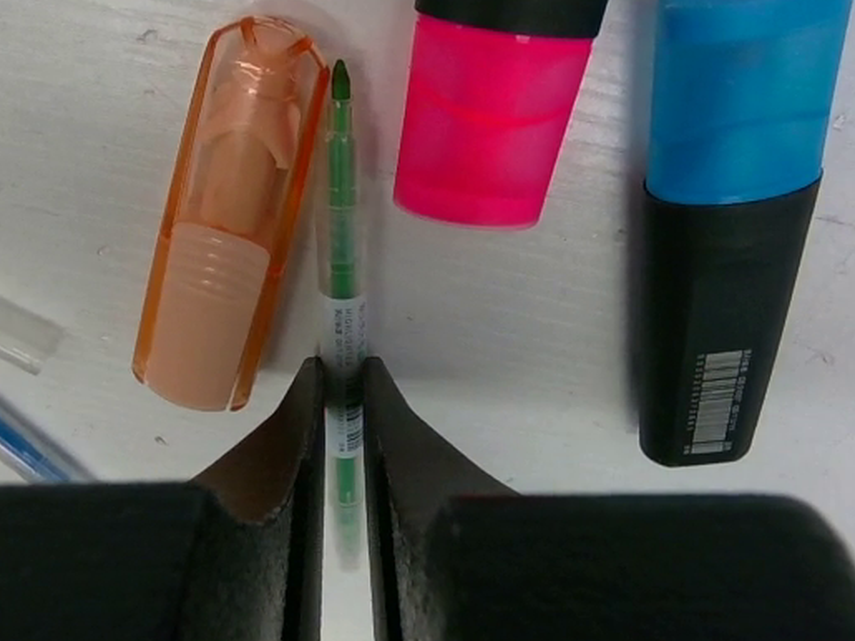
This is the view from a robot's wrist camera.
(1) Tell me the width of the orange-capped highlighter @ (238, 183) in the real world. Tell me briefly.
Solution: It measures about 0.023 m.
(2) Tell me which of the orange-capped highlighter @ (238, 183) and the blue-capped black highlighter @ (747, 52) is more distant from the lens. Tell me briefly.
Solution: The orange-capped highlighter, it's more distant.
